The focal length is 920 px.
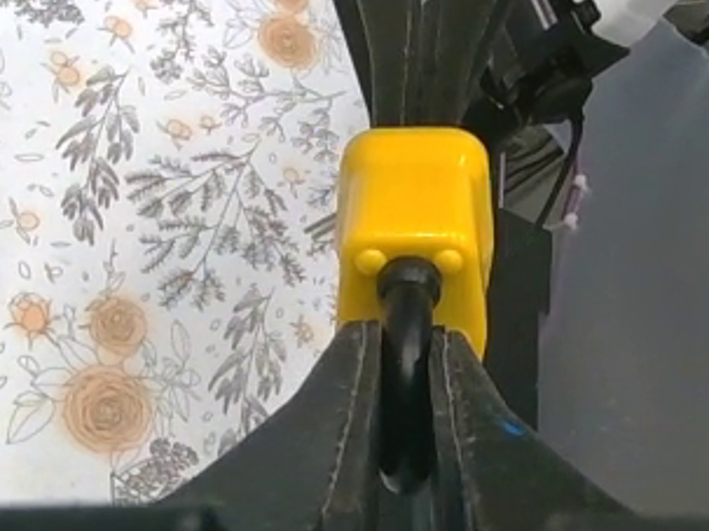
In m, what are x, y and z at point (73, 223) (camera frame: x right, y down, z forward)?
(-0.135, -0.021, 0.453)

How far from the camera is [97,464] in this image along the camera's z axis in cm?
41.1

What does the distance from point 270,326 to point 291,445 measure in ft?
1.273

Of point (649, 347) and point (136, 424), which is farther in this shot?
point (649, 347)

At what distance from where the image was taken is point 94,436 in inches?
16.36

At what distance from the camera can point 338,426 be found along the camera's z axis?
0.329ft

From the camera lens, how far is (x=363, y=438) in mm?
97

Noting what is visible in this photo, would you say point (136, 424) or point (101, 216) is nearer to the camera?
point (136, 424)

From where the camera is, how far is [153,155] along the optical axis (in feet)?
1.605

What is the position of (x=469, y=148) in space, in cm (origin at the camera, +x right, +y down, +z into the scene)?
(2.1, -2.2, 16.9)

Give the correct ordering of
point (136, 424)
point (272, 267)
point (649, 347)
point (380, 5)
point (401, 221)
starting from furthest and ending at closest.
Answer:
point (649, 347) > point (272, 267) > point (136, 424) > point (380, 5) > point (401, 221)

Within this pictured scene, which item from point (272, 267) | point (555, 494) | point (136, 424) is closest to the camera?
point (555, 494)

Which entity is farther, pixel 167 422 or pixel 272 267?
pixel 272 267

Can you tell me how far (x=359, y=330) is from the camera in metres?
0.138

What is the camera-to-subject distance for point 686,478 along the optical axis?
1.899 ft

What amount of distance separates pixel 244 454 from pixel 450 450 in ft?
0.071

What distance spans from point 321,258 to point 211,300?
72 mm

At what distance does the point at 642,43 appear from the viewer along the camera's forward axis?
76.9 centimetres

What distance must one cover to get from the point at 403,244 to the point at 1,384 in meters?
0.307

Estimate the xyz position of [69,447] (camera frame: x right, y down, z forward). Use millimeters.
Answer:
(-123, 79, 408)

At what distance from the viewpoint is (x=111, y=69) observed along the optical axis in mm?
500

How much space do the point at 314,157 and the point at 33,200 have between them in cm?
16.3

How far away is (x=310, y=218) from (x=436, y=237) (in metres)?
0.375
